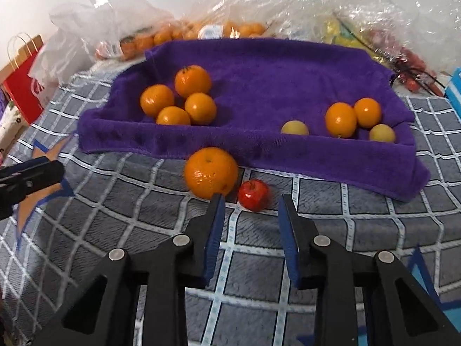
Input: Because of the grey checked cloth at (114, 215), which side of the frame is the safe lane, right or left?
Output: right
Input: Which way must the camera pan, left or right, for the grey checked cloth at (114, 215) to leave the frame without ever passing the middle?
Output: right
